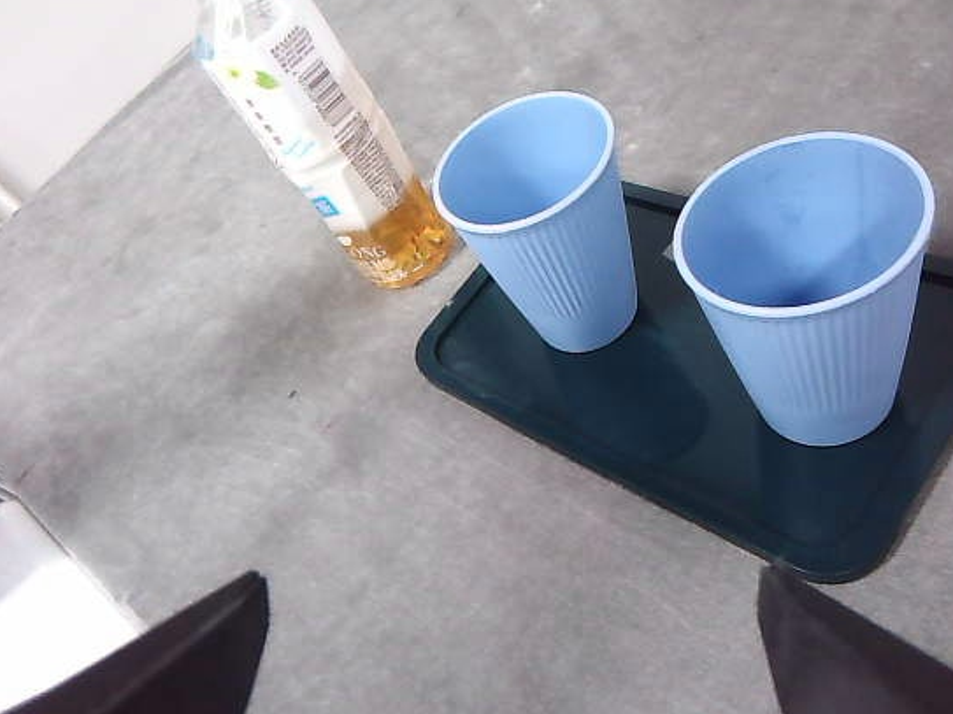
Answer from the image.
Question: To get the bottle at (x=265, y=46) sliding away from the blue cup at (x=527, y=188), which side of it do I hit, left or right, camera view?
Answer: Right

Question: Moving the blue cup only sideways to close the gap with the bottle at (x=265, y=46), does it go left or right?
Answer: Left

